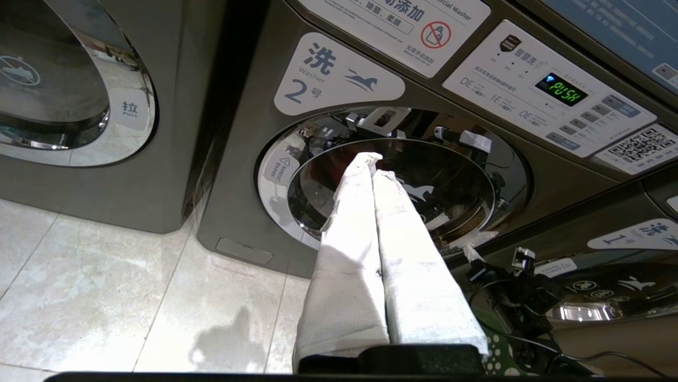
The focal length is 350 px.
In camera coordinates, the spot at 86,312 has a depth of 0.930 metres.
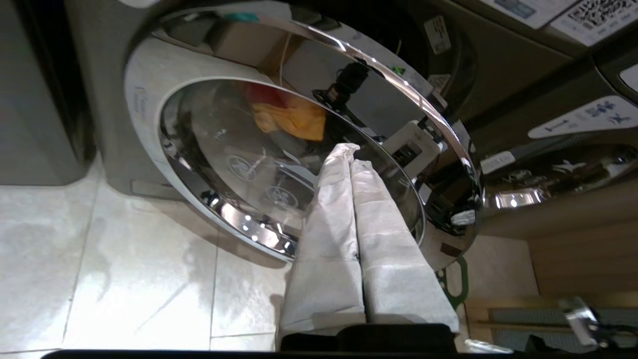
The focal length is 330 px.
In camera coordinates, the spot at 545,117 has a depth of 0.597 metres.
